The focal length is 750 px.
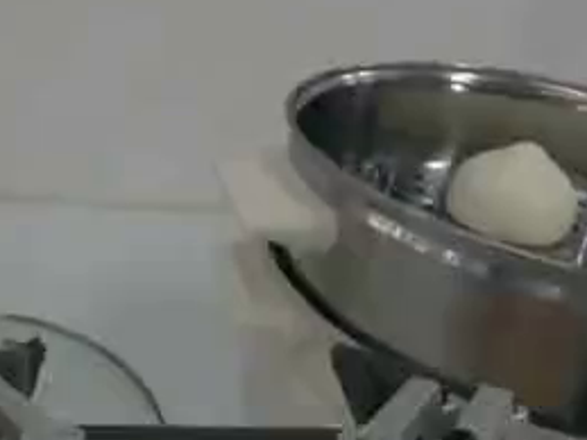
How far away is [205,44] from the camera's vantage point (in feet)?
2.227

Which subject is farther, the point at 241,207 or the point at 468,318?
the point at 241,207

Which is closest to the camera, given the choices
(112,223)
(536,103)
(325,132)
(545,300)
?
(545,300)

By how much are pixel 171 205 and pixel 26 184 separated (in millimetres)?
148

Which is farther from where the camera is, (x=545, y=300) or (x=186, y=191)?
(x=186, y=191)

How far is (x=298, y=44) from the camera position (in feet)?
2.280

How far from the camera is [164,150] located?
726mm

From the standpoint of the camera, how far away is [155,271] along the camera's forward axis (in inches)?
25.64

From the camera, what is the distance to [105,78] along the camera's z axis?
67.8 centimetres

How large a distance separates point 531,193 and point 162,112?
36.2 cm

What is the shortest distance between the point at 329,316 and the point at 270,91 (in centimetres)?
38.5

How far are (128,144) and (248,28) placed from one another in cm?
16.1

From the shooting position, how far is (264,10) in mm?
673

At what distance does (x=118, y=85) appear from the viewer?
0.684 meters

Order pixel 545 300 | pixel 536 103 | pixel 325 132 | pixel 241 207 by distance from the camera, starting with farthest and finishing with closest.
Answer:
1. pixel 536 103
2. pixel 325 132
3. pixel 241 207
4. pixel 545 300

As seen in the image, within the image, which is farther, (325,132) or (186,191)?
(186,191)

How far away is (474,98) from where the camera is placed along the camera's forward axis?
54.0 cm

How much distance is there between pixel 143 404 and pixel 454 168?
0.879ft

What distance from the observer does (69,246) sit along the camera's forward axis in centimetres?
66.4

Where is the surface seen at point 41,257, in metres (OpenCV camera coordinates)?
(-0.224, 0.034, 0.642)

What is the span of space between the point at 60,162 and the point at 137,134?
82mm

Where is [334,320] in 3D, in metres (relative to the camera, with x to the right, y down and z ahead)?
(0.017, 0.047, 0.367)

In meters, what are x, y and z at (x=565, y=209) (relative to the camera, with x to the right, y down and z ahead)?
(0.158, -0.007, 0.482)
